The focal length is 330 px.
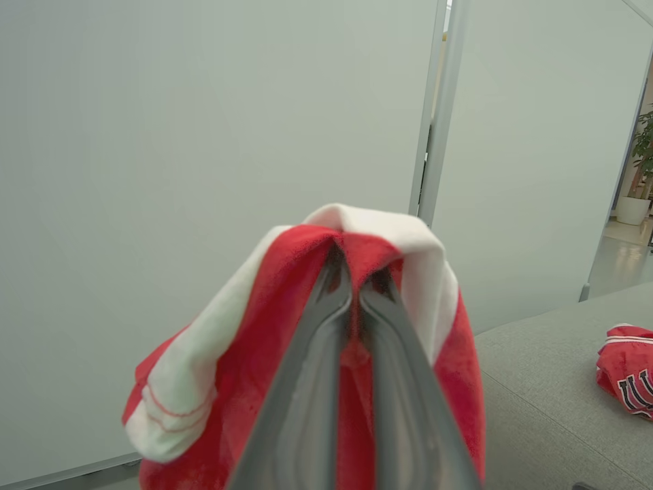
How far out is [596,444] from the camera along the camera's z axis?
0.391m

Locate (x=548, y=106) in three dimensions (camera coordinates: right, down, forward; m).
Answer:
(0.623, -0.390, 0.894)

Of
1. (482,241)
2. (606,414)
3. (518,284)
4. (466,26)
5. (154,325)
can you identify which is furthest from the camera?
(518,284)

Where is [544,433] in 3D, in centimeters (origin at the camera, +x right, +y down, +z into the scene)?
(31.2, 27.0, 43.4)

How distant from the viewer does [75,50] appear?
457mm

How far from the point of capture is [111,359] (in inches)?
23.45

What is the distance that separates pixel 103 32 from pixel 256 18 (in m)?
0.219

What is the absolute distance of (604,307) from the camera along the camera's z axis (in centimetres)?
74.8

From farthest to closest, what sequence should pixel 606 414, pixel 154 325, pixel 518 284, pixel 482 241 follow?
pixel 518 284
pixel 482 241
pixel 154 325
pixel 606 414

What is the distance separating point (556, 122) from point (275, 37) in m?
0.841

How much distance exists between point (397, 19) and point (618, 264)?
3.204 m

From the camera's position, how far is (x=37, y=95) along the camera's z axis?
17.91 inches

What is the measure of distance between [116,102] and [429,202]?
65.1 cm

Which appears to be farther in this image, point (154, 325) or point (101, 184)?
point (154, 325)

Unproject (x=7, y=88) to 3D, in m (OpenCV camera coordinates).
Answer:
(-0.418, -0.206, 0.439)

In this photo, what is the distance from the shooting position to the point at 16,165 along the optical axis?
1.534 feet

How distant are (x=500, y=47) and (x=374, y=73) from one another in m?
0.362

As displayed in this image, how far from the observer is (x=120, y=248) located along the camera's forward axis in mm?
557

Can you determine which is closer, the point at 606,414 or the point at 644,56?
the point at 606,414

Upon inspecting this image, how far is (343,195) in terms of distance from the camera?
70.6 centimetres

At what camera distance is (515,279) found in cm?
106.0

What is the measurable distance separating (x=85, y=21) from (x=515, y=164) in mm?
970

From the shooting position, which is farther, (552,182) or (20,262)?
(552,182)
